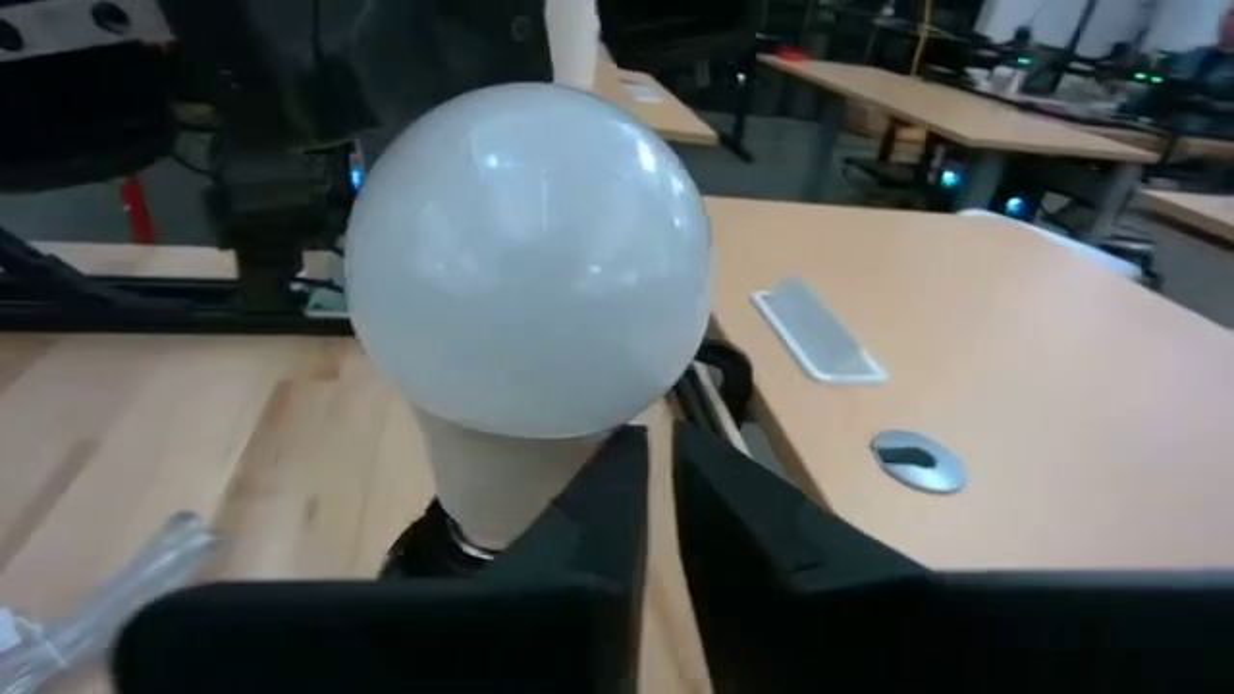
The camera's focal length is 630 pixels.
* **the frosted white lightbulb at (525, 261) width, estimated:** 5.7 cm
